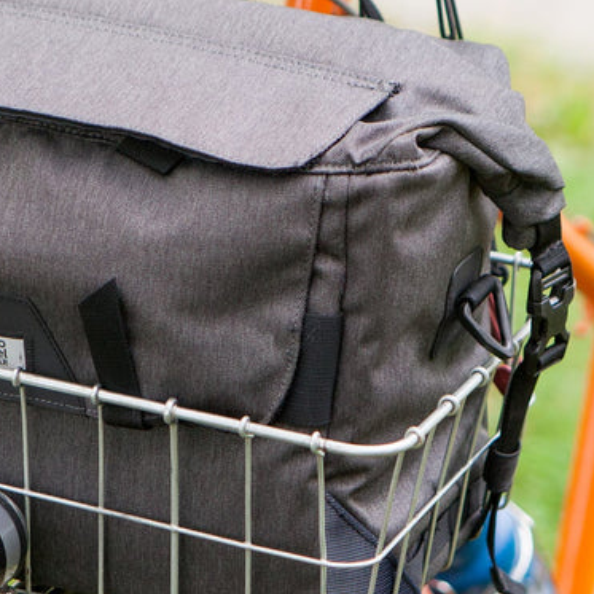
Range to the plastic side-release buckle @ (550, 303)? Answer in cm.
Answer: 110.2
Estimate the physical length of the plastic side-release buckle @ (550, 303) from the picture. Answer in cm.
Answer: 6.3
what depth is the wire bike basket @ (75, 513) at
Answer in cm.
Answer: 109.6
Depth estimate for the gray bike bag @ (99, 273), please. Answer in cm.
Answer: 104.6
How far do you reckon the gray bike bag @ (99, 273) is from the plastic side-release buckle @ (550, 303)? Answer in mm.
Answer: 221
